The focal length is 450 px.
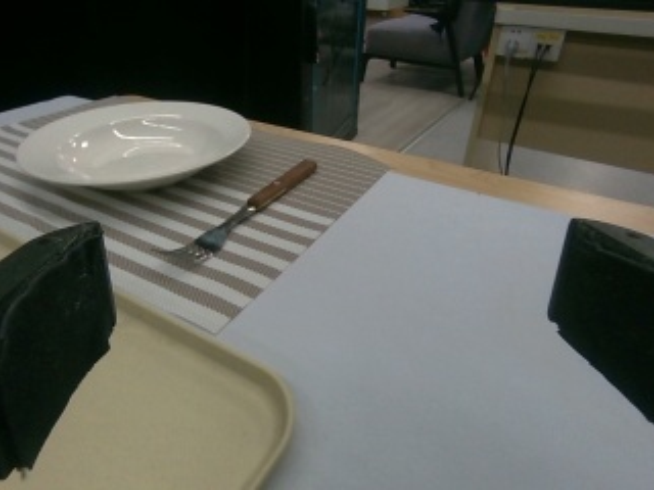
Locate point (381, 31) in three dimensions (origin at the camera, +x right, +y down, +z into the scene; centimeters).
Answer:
(38.1, -151.6, 316.9)

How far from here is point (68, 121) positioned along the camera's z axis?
0.445m

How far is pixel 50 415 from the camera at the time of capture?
0.066 meters

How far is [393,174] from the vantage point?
446mm

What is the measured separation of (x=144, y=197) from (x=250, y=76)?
4.003ft

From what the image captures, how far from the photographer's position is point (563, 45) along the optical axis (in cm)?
129.9

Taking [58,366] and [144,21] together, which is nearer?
[58,366]

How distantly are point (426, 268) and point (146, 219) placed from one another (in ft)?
0.736

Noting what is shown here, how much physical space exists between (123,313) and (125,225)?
0.367ft

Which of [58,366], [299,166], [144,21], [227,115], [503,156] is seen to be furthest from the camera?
[503,156]

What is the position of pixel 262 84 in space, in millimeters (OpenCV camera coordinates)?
(-222, -552, 1516)

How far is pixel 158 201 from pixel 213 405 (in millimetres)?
226

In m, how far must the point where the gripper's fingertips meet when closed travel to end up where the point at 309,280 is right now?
0.189

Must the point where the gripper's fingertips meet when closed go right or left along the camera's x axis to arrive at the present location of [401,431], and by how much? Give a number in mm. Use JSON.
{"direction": "right", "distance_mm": 33}

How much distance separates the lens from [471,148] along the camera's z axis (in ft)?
5.137

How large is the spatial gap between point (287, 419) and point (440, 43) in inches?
130.28

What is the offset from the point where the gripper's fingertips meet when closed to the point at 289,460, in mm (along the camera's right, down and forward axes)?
(-19, 89, 83)

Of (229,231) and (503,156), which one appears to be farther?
(503,156)

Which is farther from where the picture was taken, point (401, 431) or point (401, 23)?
point (401, 23)

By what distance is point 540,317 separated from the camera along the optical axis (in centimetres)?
28.0

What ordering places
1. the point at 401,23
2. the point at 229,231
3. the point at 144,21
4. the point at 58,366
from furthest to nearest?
the point at 401,23
the point at 144,21
the point at 229,231
the point at 58,366

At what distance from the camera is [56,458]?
0.609ft

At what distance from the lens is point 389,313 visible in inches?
10.92

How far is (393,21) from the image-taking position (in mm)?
3164

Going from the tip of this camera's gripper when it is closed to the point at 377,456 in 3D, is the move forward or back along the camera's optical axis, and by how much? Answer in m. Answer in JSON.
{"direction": "forward", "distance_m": 0.087}

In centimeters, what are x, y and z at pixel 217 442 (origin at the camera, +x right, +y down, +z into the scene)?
(-4.9, 8.9, 19.7)

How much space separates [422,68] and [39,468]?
4.178m
